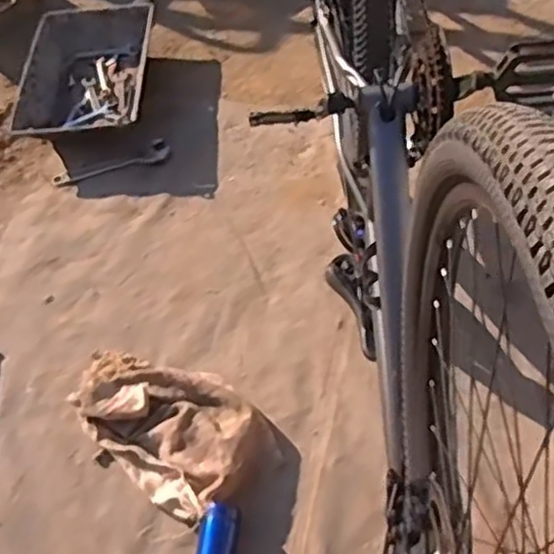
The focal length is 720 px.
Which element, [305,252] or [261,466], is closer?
[261,466]

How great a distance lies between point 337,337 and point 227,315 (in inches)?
9.01

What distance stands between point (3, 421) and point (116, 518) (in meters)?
0.298

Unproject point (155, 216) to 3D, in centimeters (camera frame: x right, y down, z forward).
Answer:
(-27.4, -13.8, 162.6)

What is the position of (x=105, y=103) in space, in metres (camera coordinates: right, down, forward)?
(-0.433, -0.438, 1.804)

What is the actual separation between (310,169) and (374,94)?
777 mm

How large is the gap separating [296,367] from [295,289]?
7.19 inches

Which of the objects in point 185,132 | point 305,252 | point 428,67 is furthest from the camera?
point 185,132

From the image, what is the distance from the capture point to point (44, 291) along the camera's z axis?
1.523 metres

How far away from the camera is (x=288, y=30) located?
6.659ft

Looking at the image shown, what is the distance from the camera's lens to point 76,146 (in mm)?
1788

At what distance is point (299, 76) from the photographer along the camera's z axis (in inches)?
73.15

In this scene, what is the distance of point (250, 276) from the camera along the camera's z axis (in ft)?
4.985

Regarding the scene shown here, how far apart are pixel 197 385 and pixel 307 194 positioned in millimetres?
544

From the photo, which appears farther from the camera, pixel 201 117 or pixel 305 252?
pixel 201 117

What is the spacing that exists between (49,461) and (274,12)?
141.6 cm

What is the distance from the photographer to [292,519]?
48.46 inches

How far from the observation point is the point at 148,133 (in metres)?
1.785

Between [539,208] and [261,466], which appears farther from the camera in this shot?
[261,466]

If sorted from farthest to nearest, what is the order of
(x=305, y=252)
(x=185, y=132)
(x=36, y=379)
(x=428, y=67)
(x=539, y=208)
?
(x=185, y=132) > (x=305, y=252) > (x=36, y=379) > (x=428, y=67) > (x=539, y=208)

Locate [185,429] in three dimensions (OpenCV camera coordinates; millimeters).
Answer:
(-162, 270, 1289)

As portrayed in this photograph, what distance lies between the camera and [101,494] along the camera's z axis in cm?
127.4

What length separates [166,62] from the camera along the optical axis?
1908 millimetres
